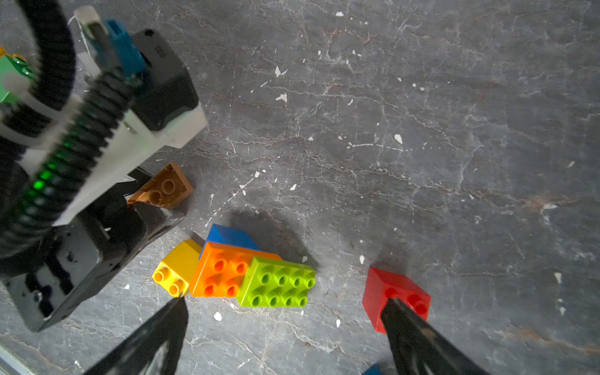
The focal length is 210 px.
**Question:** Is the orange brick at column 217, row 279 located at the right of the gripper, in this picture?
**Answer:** no

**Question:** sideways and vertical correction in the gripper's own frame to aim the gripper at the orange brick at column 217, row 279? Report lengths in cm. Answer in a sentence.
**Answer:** To center the orange brick at column 217, row 279 on the tool axis, the gripper moves 4.9 centimetres to the left and 2.6 centimetres down.

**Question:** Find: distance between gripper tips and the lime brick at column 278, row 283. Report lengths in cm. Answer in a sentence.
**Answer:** Measured at the fingertips, my distance to the lime brick at column 278, row 283 is 6.1 centimetres.

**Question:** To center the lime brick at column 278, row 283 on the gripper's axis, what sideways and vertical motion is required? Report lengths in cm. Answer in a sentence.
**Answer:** In gripper coordinates, pointing the fingers straight at the lime brick at column 278, row 283 calls for a shift of 0.9 centimetres to the left and 3.9 centimetres down.

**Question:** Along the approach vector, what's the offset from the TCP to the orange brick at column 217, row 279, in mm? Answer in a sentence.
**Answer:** The fingertips would come level with the orange brick at column 217, row 279 after a forward move of 38 millimetres.

